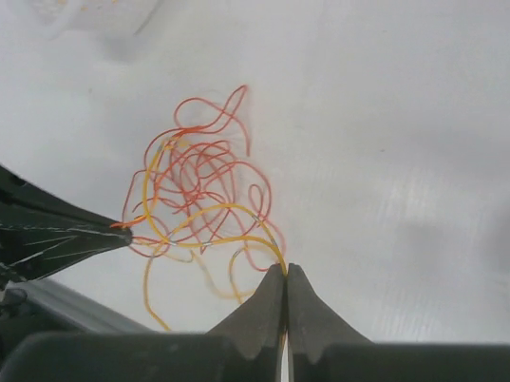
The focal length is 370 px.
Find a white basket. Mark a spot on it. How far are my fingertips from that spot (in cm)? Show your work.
Where the fingertips would meet: pixel (287, 267), depth ~ 14.9 cm
White basket: pixel (113, 18), depth ~ 38.4 cm
Ahead = object depth - fingertip depth = 38.4 - 14.9 = 23.5 cm
Right of the fingertips ~ -18.4 cm
Down from the fingertips ~ -23.0 cm
Distance = sqrt(ahead**2 + right**2 + down**2) = sqrt(23.5**2 + (-18.4)**2 + (-23.0)**2) = 37.7 cm
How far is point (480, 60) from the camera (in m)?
0.297
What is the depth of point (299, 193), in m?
0.363
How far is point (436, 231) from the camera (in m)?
0.315
